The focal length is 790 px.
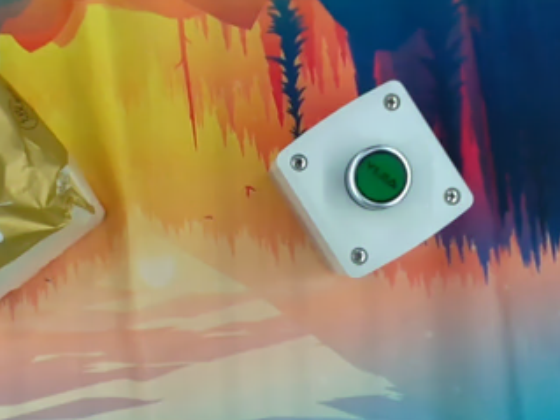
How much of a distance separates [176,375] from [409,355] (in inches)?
5.17

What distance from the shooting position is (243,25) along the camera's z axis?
1.465 feet

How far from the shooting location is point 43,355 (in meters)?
0.43

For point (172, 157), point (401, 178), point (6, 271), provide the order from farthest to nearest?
point (172, 157), point (6, 271), point (401, 178)

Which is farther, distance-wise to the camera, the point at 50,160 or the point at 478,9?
the point at 478,9

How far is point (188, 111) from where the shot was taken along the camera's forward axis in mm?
443

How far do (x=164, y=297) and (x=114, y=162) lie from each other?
0.261ft

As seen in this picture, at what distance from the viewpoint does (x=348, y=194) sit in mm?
372

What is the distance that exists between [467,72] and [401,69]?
3.7 cm

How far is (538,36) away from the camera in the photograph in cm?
45.9

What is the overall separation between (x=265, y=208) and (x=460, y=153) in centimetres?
11.2

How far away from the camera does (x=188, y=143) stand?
442 millimetres

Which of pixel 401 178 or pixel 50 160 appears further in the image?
pixel 50 160

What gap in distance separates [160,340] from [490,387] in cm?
18.7

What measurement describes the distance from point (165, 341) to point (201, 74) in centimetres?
15.0

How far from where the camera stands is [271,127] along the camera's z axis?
0.45 m

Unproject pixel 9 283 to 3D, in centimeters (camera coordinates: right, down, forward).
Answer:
(-14.1, 3.8, 40.5)

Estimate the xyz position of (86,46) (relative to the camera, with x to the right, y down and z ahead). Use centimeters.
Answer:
(-10.6, -8.9, 43.7)

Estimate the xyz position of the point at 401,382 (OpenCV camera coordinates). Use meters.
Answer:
(0.068, 0.096, 0.444)

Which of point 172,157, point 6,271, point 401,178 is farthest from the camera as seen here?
point 172,157

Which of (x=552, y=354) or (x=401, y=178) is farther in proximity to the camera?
(x=552, y=354)

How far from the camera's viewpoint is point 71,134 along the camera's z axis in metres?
0.44

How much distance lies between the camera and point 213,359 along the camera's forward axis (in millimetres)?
437
